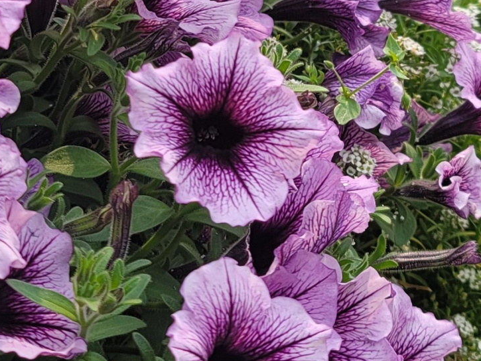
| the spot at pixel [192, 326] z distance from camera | 18 inches. |
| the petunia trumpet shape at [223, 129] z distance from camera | 20 inches. |
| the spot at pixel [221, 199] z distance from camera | 19 inches. |
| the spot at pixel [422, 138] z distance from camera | 26 inches. |
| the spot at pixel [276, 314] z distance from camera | 19 inches. |
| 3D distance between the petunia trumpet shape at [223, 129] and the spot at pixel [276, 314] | 3 inches. |
